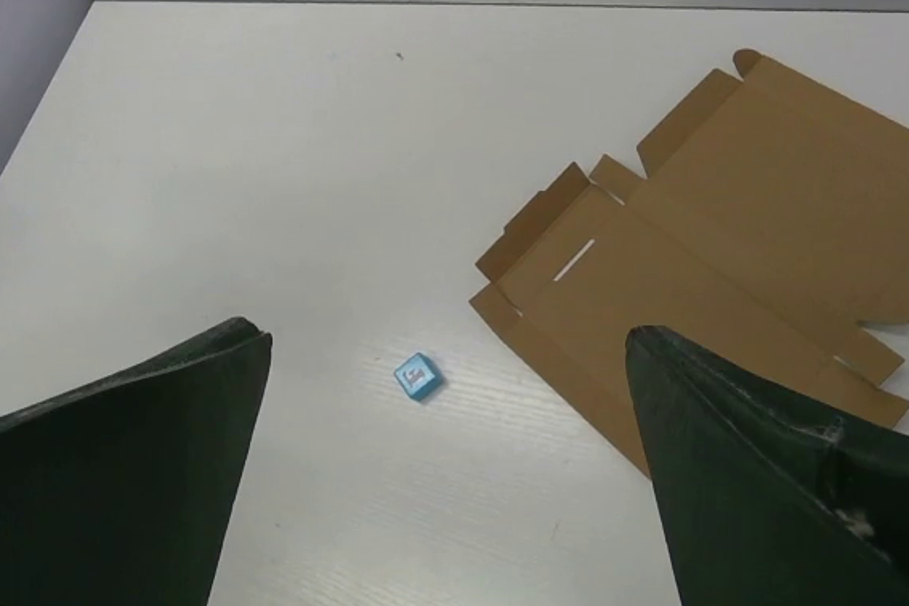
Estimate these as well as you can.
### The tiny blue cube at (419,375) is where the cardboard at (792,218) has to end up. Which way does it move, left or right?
left

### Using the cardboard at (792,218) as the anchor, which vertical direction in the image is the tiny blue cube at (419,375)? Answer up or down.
down

